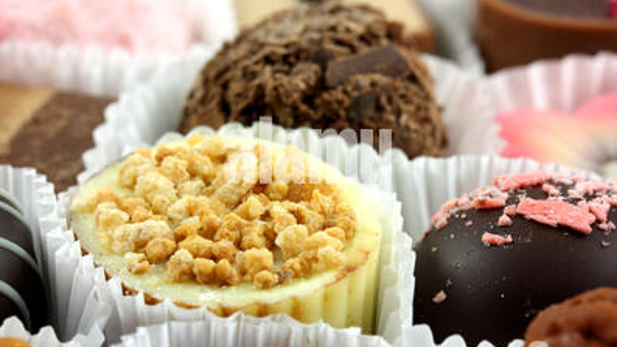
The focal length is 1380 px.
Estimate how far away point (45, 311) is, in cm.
14.0
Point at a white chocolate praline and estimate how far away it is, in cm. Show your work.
Location: (291, 296)
Edges: (80, 240), (375, 277)
Span in pixels = √((375 - 80)² + (277 - 240)²) = 297 px
Real span ≈ 2.8 cm
Depth = focal length × real span / span in pixels = 1380 × 2.8 / 297 = 13.0 cm
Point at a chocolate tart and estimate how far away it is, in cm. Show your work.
Location: (232, 232)
Edges: (73, 201), (378, 260)
Span in pixels = √((378 - 73)² + (260 - 201)²) = 311 px
Real span ≈ 3.0 cm
Depth = focal length × real span / span in pixels = 1380 × 3.0 / 311 = 13.3 cm
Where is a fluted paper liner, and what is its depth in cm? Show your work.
Location: (176, 89)
Edges: (95, 133), (493, 111)
Span in pixels = √((493 - 95)² + (133 - 111)²) = 399 px
Real span ≈ 5.1 cm
Depth = focal length × real span / span in pixels = 1380 × 5.1 / 399 = 17.6 cm
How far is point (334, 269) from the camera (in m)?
0.132
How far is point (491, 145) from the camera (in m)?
0.170
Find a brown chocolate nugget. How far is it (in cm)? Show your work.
Location: (324, 78)
Edges: (205, 69), (429, 87)
Span in pixels = √((429 - 205)² + (87 - 69)²) = 225 px
Real span ≈ 2.6 cm
Depth = focal length × real span / span in pixels = 1380 × 2.6 / 225 = 15.9 cm
